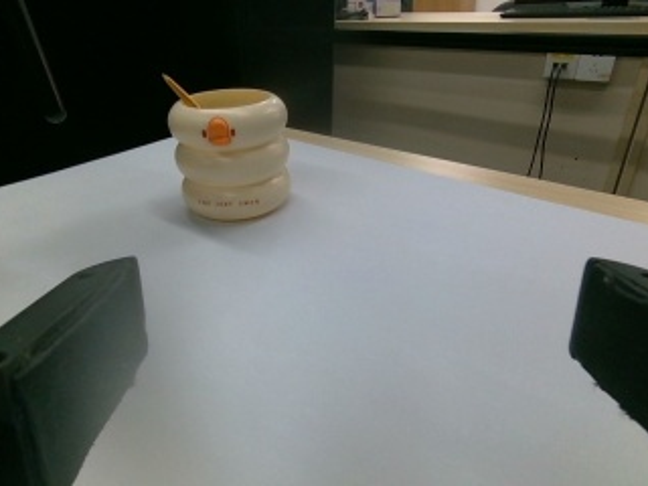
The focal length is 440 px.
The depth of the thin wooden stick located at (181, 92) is 38.0 cm.
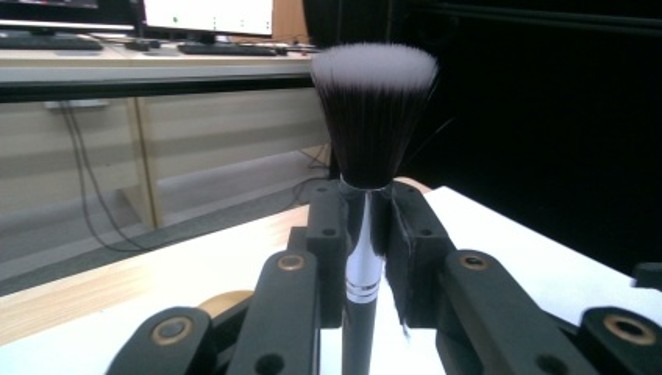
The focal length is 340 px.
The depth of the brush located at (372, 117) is 7.8 cm.
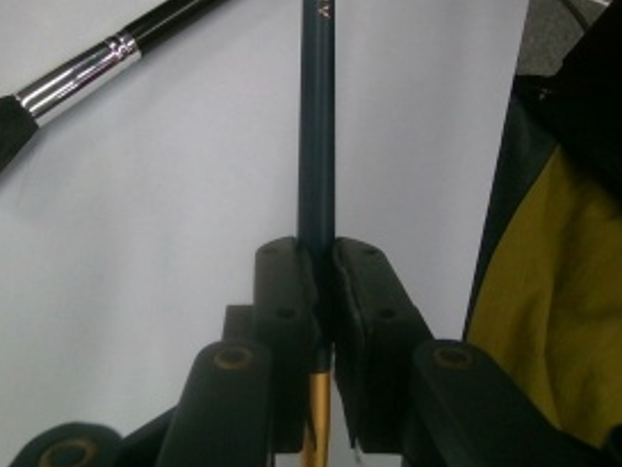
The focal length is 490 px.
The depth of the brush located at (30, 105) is 15.9 cm.
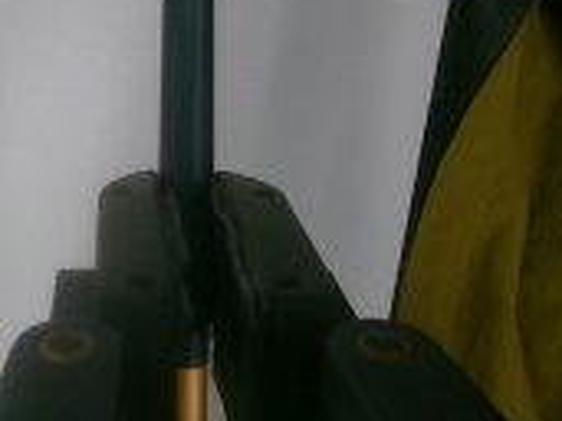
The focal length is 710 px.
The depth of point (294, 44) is 19.4 cm.
